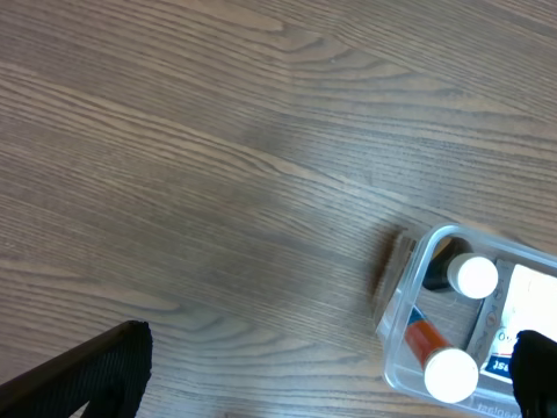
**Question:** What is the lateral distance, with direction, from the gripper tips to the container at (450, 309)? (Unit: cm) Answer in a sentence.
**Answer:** The off-center distance of the container at (450, 309) from the gripper centerline is 12.2 cm right.

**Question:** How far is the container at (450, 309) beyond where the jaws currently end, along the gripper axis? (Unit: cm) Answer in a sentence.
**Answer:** The remaining forward travel before the fingers are even with the container at (450, 309) is 22.7 cm.

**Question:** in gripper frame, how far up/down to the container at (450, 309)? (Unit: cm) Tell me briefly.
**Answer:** It's 18.5 cm down.

